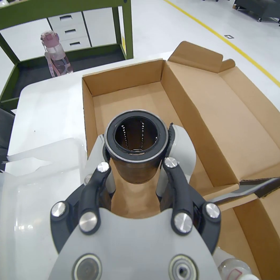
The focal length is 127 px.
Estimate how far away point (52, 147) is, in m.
0.186
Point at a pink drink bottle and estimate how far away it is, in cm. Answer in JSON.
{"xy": [56, 58], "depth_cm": 61.0}
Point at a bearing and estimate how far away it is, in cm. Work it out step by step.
Position in the image: (135, 170)
Endpoints: (111, 158), (167, 131)
Apparent size = sqrt((167 - 111)^2 + (158 - 131)^2) = 62 px
Real size ≈ 5.2 cm
Distance = focal length * real size / apparent size = 127 * 5.2 / 62 = 10.7 cm
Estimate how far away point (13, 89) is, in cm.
65.1
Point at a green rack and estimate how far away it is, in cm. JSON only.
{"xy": [56, 10], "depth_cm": 35.0}
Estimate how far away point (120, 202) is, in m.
0.229
